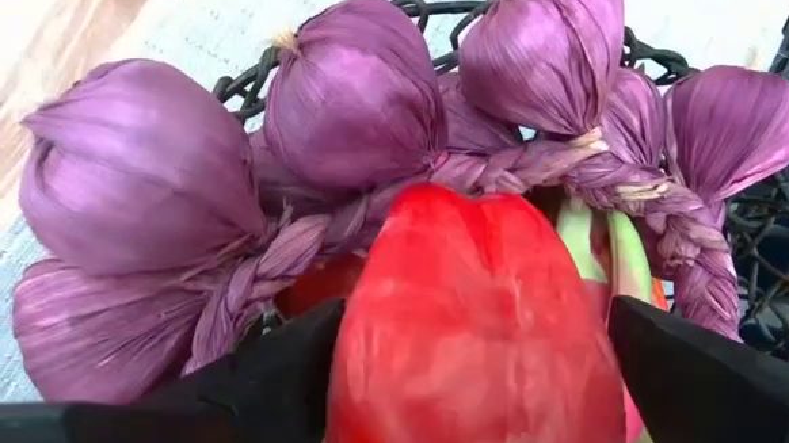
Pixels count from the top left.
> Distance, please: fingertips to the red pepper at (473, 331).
2.0 cm
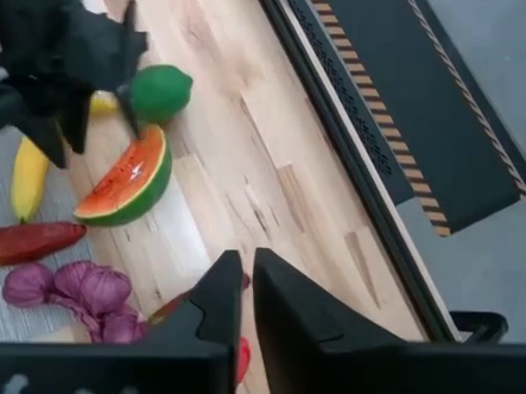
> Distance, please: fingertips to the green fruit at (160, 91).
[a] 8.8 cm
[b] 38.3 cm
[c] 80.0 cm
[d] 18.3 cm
b
